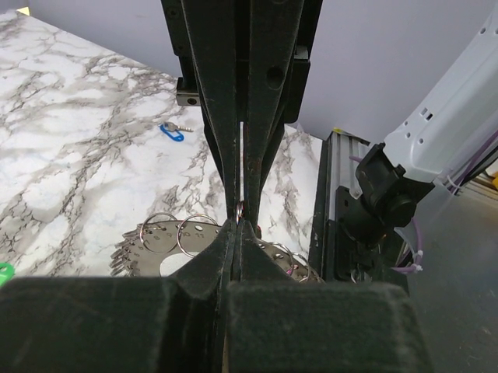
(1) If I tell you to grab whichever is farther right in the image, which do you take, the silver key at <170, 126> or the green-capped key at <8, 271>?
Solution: the silver key
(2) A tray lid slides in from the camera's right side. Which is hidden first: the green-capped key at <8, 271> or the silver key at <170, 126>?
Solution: the silver key
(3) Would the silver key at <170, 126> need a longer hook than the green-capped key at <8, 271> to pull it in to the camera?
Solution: yes
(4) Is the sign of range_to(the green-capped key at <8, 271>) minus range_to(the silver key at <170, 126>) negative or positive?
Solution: negative
